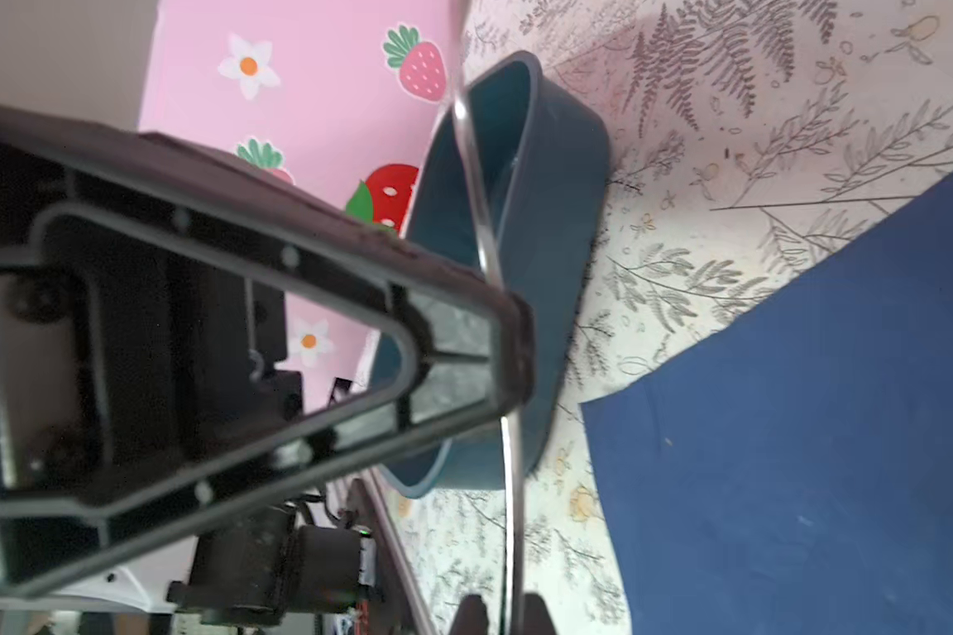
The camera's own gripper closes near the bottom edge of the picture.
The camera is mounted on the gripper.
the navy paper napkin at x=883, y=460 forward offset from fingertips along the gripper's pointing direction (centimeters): 6.6
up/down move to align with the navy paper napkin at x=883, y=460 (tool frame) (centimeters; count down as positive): 2.3
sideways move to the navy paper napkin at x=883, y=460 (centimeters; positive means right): 11.4
